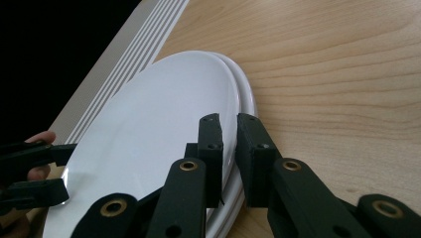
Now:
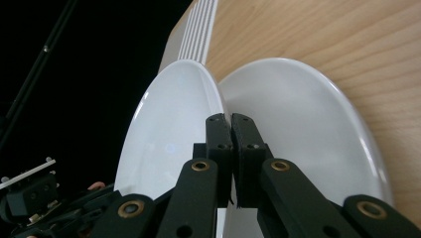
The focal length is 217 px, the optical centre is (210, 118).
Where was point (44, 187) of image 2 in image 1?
out of view
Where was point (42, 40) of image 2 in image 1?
out of view
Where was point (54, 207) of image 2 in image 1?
out of view
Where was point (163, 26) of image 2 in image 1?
out of view
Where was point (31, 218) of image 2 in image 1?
out of view
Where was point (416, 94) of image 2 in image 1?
[295, 111]
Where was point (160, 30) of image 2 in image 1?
out of view
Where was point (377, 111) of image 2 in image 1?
[272, 116]
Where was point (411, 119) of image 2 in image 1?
[287, 126]
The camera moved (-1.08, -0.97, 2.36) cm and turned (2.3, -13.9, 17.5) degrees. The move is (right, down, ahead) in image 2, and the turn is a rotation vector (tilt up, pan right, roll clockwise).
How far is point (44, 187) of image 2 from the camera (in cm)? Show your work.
Same point in image 1: out of view, so can't triangulate
Depth by eye ~ 26.2 cm
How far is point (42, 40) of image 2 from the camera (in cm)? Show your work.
Same point in image 1: out of view, so can't triangulate
Depth by eye ~ 101.5 cm
